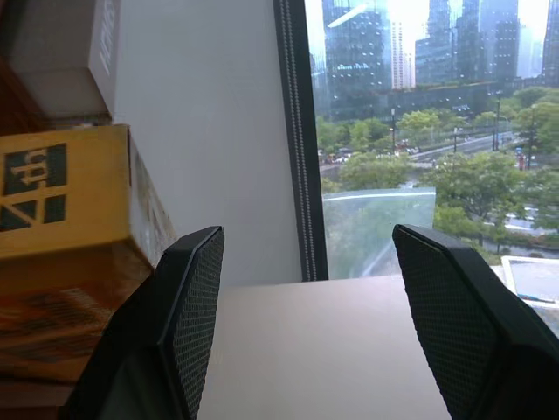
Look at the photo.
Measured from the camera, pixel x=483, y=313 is 6.3 cm away.
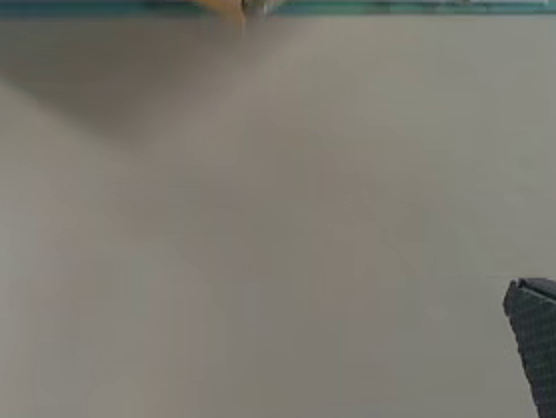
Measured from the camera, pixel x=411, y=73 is 22.2 cm away.
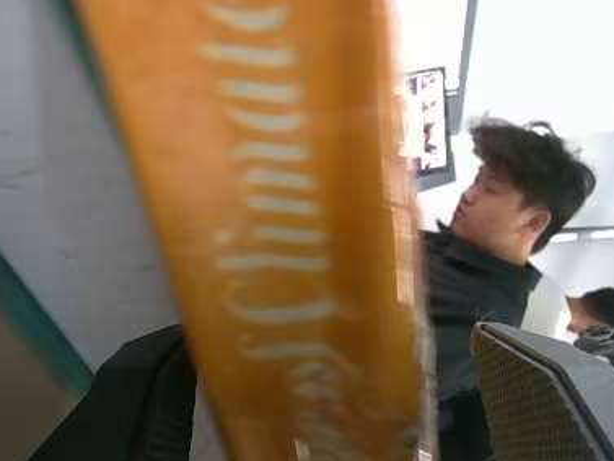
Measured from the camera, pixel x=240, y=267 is 7.0 cm away.
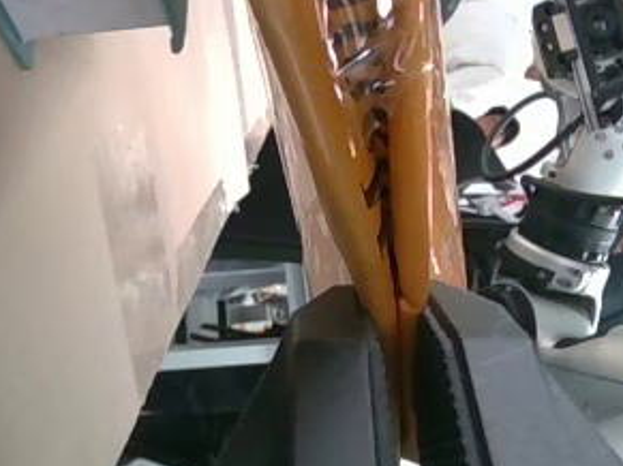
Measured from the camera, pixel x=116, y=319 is 18.9 cm away.
